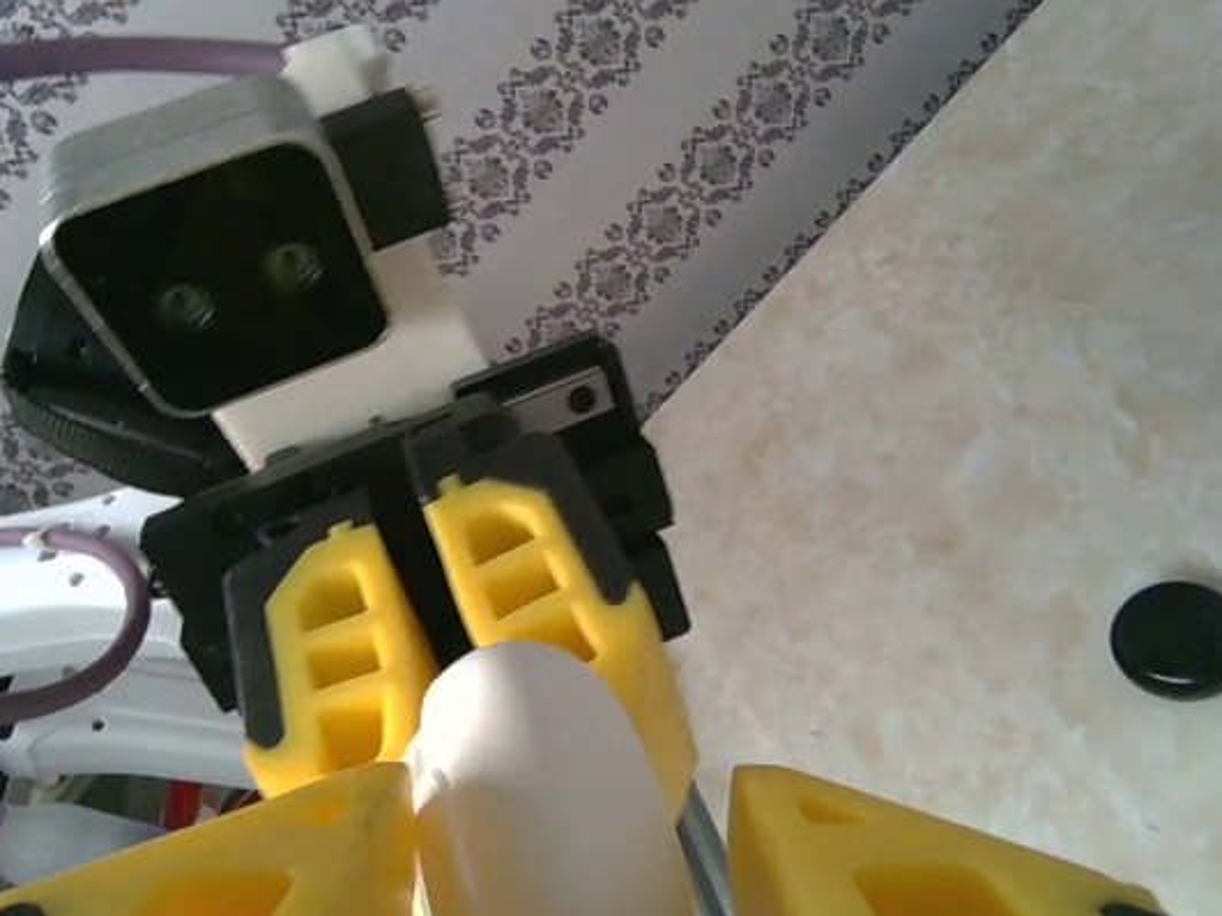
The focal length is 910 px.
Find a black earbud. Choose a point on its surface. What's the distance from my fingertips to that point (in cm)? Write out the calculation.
Where the fingertips would meet: pixel (577, 809), depth ≈ 9.3 cm
Black earbud: pixel (1179, 636), depth ≈ 36.2 cm
Ahead = object depth - fingertip depth = 36.2 - 9.3 = 26.9 cm
Right of the fingertips ≈ 24.5 cm
Down from the fingertips ≈ 3.3 cm
Straight-line distance = √(ahead² + right² + down²) = √(26.9² + 24.5² + 3.3²) = 36.5 cm
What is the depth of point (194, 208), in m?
0.129
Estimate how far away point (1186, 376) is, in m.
0.428
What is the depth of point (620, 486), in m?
0.185
